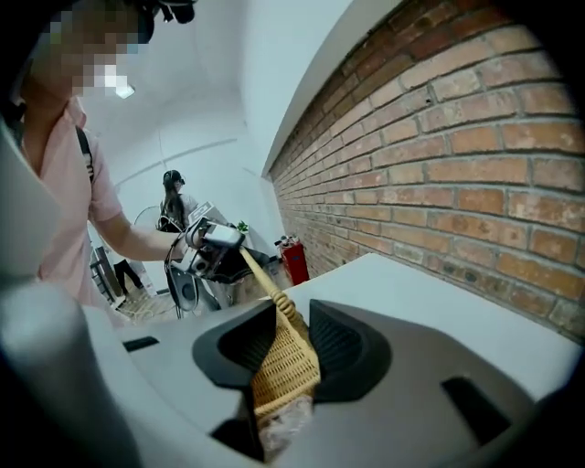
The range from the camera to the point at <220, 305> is 131.0 centimeters.
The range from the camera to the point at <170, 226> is 93.3 centimeters.
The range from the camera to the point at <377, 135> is 32.1 centimeters.
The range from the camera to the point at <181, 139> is 154.6 centimeters.
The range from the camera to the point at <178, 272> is 91.3 centimeters.
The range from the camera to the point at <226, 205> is 189.9 centimeters.
